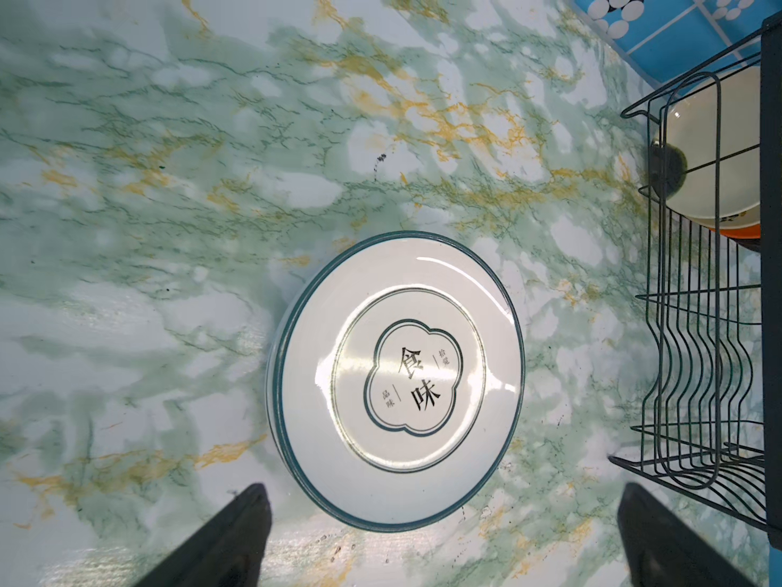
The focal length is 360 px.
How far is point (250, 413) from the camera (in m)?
0.223
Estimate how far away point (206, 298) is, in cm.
21.4
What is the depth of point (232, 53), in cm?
22.6
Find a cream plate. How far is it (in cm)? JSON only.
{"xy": [396, 363], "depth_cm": 24.3}
